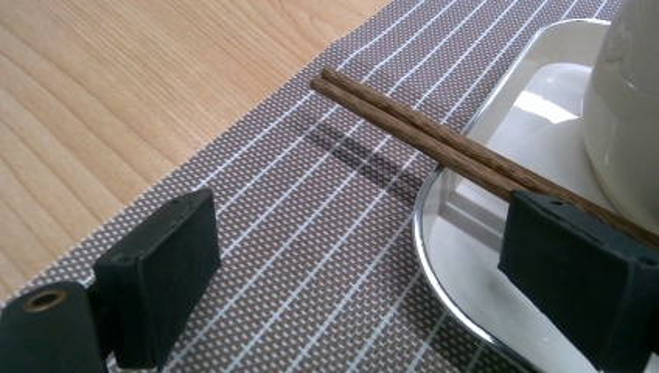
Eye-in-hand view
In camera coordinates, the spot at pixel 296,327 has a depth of 0.097 m.
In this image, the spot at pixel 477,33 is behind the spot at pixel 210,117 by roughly 0.032 m.
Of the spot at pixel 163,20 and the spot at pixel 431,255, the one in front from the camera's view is the spot at pixel 431,255.
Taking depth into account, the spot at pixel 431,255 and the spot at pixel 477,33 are 0.124 m apart.
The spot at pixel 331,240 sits 0.111 m from the camera.
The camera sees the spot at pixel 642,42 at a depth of 0.082 m.
